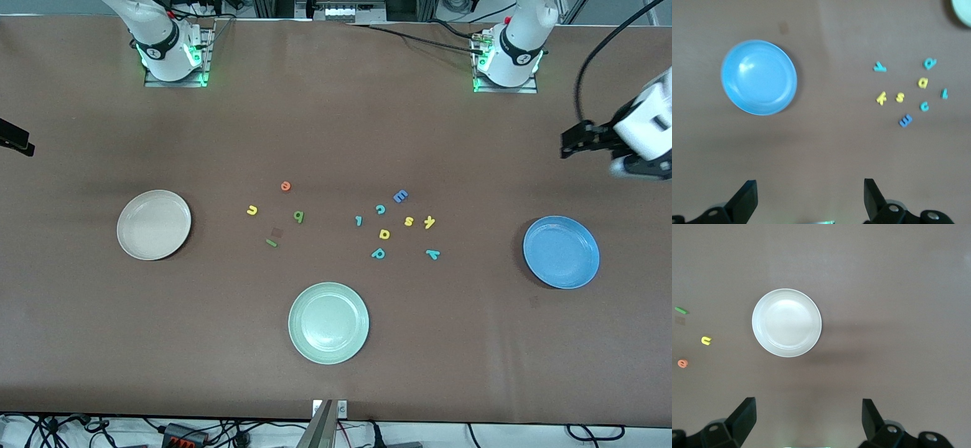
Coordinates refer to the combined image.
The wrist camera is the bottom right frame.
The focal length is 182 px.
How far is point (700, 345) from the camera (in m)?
0.556
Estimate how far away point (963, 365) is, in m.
0.569
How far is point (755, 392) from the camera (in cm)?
59.2
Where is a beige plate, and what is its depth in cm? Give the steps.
Location: (786, 322)
Edges: (752, 323), (821, 323)
Size in the image = 821 - 752 = 69 px
Actual size ~ 20.0 cm
Distance = focal length * actual size / size in the image = 182 * 20.0 / 69 = 52.8 cm
